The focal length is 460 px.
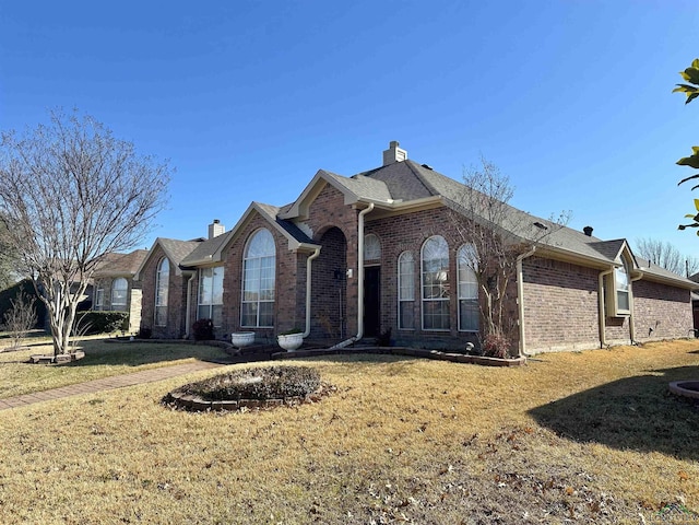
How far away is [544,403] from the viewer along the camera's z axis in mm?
7082

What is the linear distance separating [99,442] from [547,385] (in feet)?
23.7

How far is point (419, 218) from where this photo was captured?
13.6m

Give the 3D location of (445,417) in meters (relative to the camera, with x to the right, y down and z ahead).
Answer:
(1.32, 2.14, 6.36)

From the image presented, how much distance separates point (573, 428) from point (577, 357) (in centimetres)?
713

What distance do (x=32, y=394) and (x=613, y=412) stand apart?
1055 centimetres

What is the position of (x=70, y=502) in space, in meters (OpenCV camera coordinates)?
(-2.53, 2.17, 4.16)

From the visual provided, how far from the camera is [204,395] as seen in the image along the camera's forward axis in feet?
24.3

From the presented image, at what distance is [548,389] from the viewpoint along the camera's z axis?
8000 mm

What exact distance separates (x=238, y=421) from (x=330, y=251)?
9523mm

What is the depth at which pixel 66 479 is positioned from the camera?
466 centimetres

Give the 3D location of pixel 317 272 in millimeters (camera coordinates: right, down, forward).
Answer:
(-1059, 341, 15094)

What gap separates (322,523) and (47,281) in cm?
1347

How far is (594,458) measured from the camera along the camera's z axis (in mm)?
4840

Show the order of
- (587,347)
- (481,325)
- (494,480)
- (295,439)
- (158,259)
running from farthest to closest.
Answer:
(158,259) > (587,347) > (481,325) > (295,439) > (494,480)

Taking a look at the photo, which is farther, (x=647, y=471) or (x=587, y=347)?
(x=587, y=347)

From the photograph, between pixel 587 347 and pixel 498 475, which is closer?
pixel 498 475

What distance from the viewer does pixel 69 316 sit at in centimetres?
1400

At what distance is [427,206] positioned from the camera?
13266 mm

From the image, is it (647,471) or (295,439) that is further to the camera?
(295,439)

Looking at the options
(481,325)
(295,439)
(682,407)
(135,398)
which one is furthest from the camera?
(481,325)

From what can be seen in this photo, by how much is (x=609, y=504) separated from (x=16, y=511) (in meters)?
5.10

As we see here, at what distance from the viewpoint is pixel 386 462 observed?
16.1 feet
